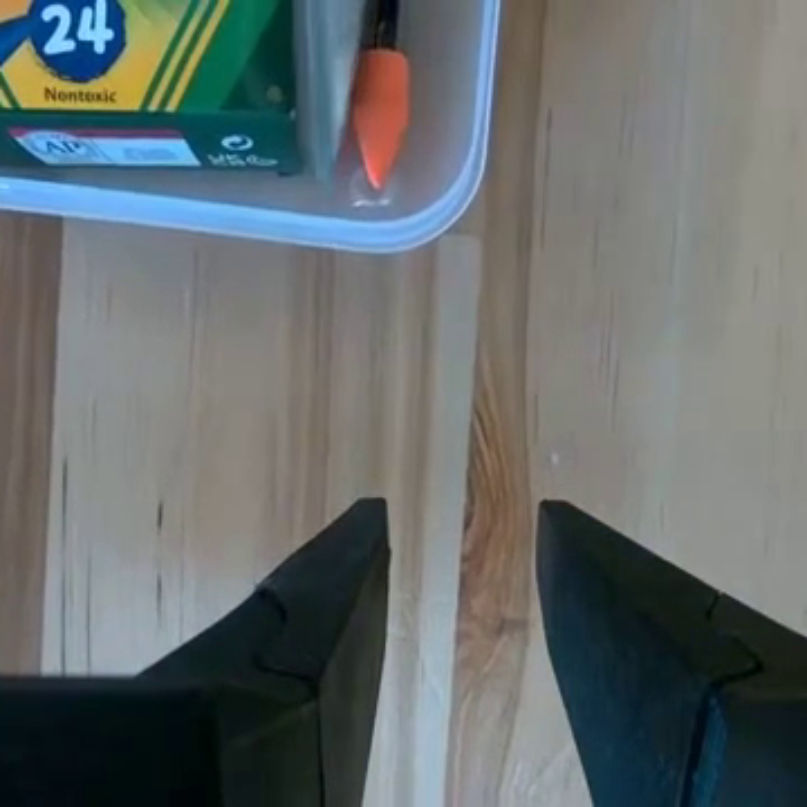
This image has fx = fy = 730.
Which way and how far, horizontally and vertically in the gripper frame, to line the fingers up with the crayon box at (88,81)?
6.2 cm to the left; 6.5 cm up
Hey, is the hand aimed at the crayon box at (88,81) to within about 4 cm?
no
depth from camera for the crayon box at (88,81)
11.7 cm
